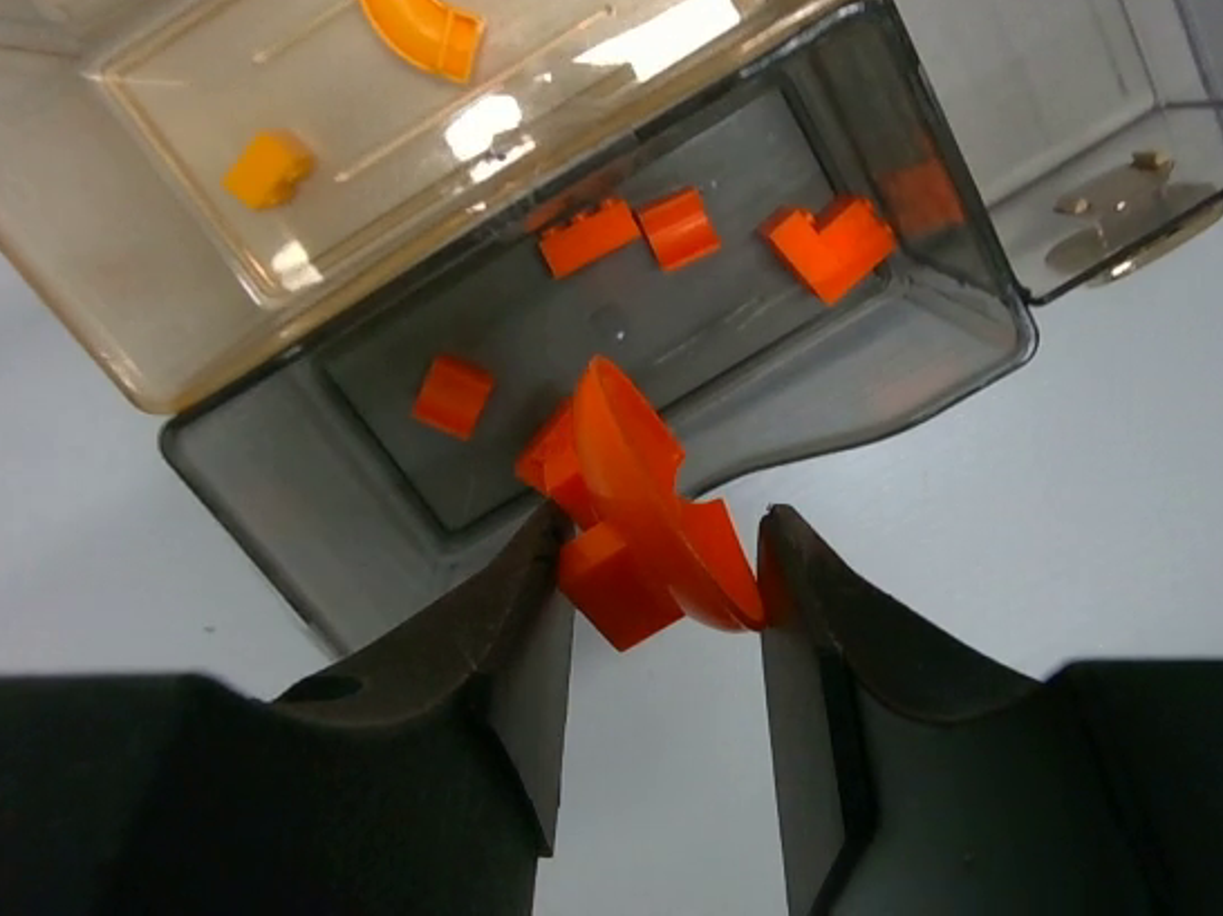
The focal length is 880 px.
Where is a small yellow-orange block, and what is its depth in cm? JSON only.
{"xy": [269, 171], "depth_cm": 19.7}
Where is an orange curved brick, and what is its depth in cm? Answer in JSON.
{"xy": [626, 491], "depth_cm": 12.3}
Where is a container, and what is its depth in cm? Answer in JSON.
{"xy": [243, 482], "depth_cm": 17.9}
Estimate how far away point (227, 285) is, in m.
0.211
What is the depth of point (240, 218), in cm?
21.5
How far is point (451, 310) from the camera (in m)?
0.226
